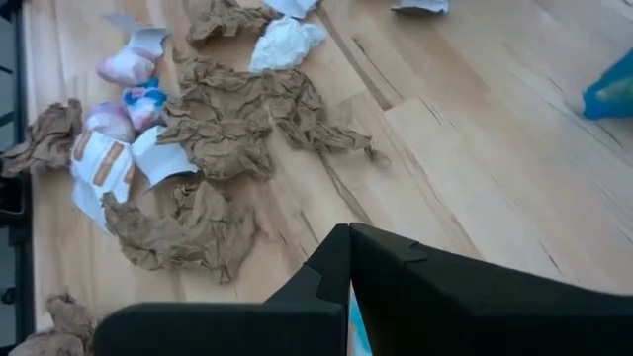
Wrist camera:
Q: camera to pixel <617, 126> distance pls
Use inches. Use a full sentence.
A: The z-distance from the camera to pixel <617, 126> is 9.6 in.
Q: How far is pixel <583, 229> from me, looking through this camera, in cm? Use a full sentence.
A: The depth of pixel <583, 229> is 22.3 cm.
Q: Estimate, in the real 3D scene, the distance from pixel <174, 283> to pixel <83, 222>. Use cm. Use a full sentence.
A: The distance separating pixel <174, 283> and pixel <83, 222> is roughly 12.7 cm.
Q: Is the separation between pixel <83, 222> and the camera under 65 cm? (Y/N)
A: Y
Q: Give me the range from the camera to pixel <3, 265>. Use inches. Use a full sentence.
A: Pixel <3, 265> has a depth from the camera of 12.4 in.
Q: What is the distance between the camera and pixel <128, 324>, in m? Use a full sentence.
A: The range from the camera to pixel <128, 324> is 0.036 m.
